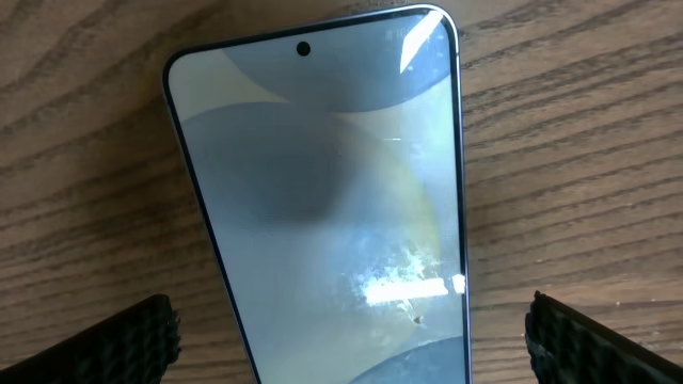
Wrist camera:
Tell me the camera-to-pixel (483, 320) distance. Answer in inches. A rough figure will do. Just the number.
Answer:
5
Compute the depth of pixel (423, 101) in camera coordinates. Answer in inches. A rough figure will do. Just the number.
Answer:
4
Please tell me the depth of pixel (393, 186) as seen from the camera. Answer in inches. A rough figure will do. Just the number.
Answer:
4
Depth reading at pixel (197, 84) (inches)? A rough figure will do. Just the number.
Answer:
3
